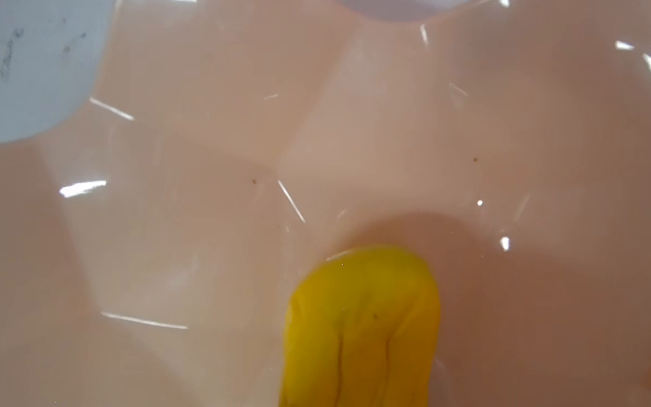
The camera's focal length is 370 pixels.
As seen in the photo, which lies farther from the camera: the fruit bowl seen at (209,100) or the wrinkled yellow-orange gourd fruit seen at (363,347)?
fruit bowl

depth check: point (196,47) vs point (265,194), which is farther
point (265,194)

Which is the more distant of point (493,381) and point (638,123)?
point (493,381)

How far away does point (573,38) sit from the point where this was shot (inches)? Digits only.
3.2

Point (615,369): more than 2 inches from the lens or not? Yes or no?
Yes.

